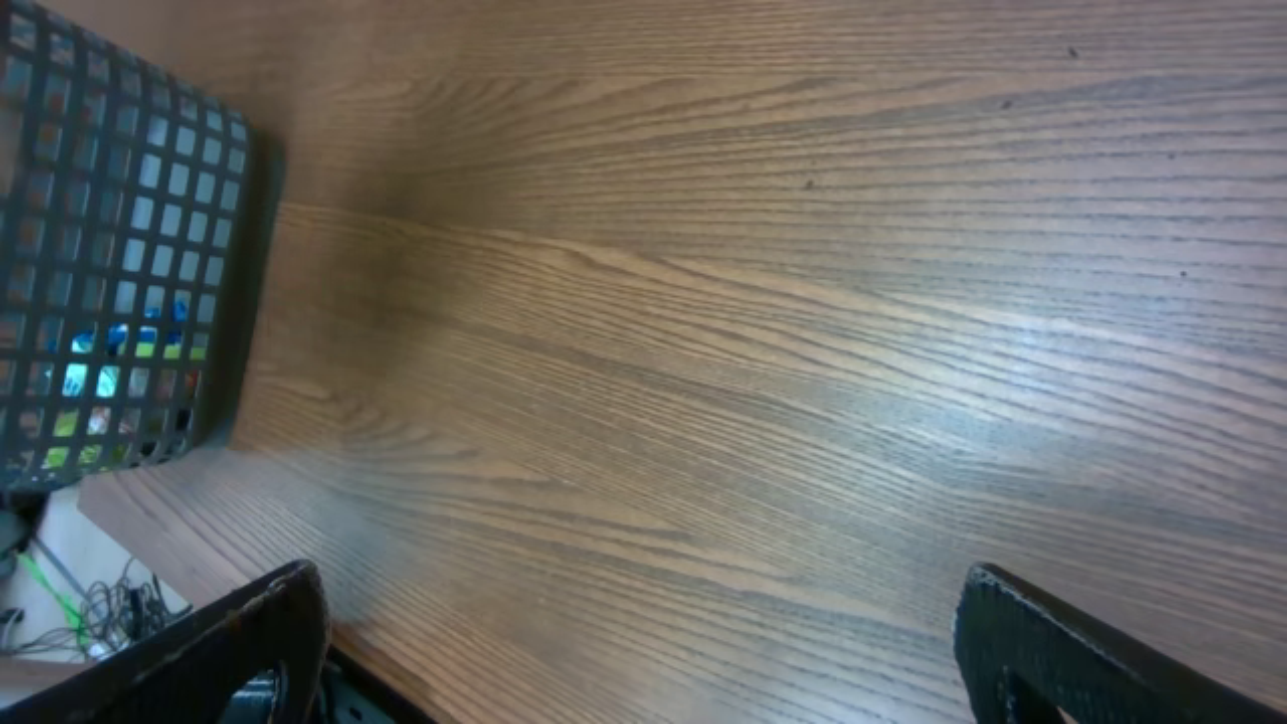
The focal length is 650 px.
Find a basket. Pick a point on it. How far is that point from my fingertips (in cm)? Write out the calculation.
Where the fingertips would meet: pixel (636, 598), depth ≈ 9.5 cm
Basket: pixel (127, 153), depth ≈ 52.8 cm
Forward = object depth - fingertip depth = 52.8 - 9.5 = 43.3 cm
Right of the fingertips ≈ -41.7 cm
Down from the fingertips ≈ -20.3 cm
Total distance = √(forward² + right² + down²) = √(43.3² + (-41.7)² + (-20.3)²) = 63.4 cm
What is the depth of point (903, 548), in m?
0.337
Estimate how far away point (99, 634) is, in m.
2.799
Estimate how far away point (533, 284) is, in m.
0.480
